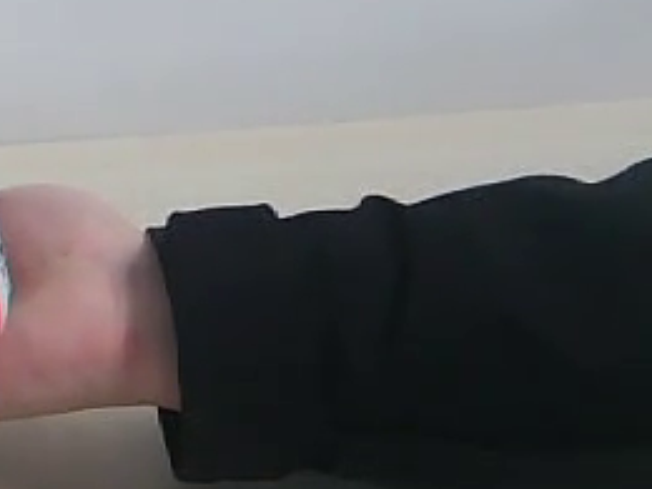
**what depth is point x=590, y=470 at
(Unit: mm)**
393 millimeters

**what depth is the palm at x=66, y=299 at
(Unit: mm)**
366 millimeters

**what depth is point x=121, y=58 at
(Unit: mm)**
675 millimeters

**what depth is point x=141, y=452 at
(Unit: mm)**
445 millimeters

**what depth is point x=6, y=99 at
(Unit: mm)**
674 millimeters

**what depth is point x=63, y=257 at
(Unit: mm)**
372 millimeters

